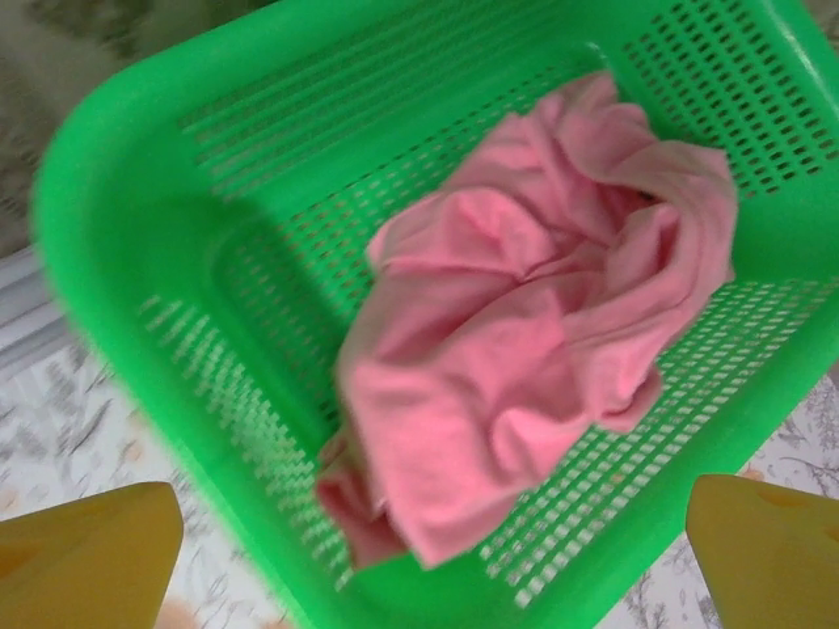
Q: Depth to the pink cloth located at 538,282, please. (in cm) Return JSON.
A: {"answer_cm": 26.9}
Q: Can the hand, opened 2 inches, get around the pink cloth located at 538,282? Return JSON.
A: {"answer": false}
